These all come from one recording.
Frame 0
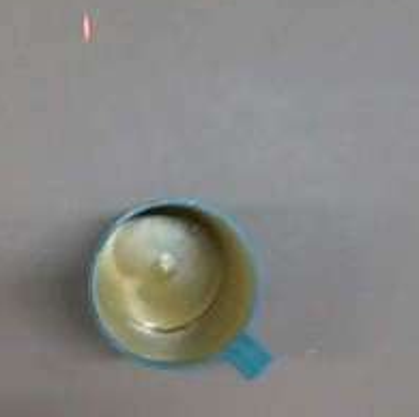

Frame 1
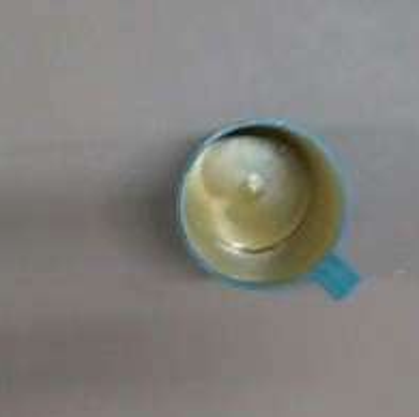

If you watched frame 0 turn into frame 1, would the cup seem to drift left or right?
right
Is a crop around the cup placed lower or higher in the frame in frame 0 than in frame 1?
lower
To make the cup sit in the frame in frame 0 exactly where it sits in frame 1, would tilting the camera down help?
yes
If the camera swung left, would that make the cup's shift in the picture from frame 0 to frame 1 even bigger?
yes
